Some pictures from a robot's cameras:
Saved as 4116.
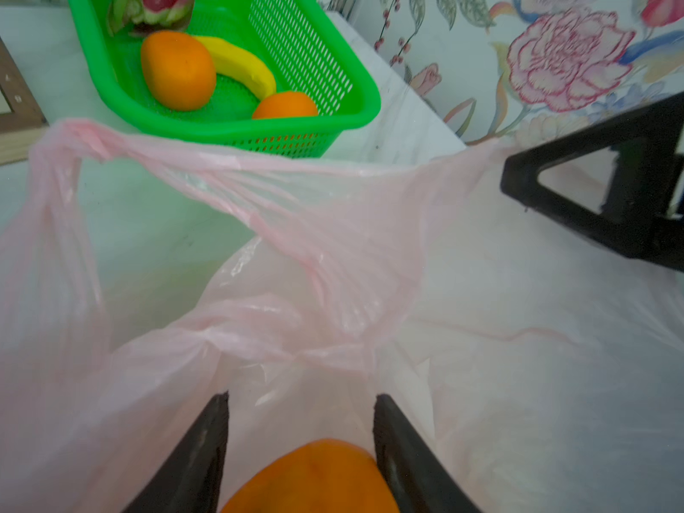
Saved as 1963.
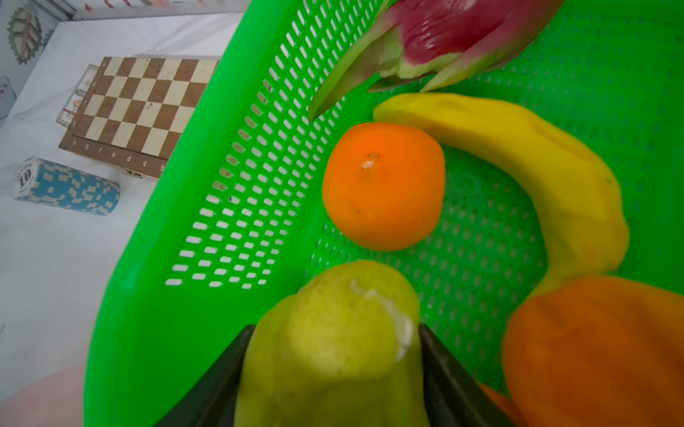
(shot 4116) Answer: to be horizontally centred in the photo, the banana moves right.
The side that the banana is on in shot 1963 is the right.
